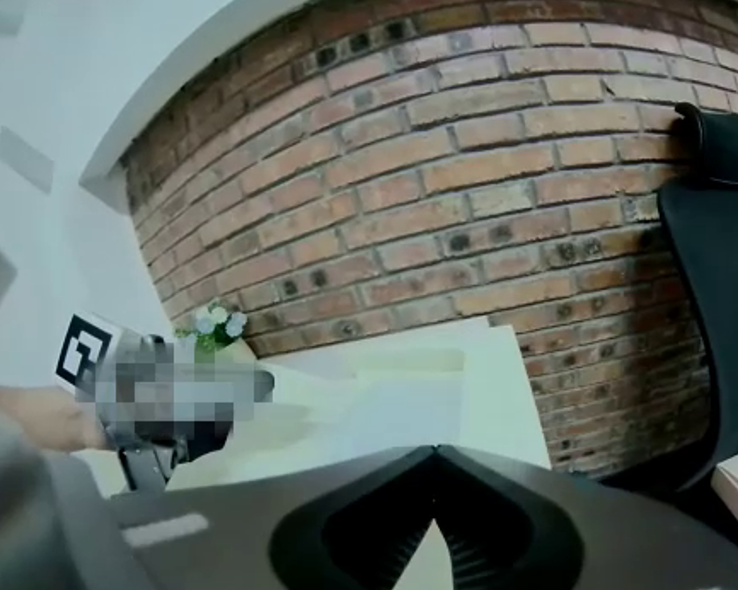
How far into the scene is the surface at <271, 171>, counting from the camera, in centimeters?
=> Depth: 51.2 cm.
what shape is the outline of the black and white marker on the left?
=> The marker is roughly square, seen at a tilt.
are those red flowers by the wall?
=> No, they're white and pale blue.
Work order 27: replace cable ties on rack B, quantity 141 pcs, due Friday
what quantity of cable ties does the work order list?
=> 141 pcs
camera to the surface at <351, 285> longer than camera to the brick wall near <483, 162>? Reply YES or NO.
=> YES.
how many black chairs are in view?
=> Just one.
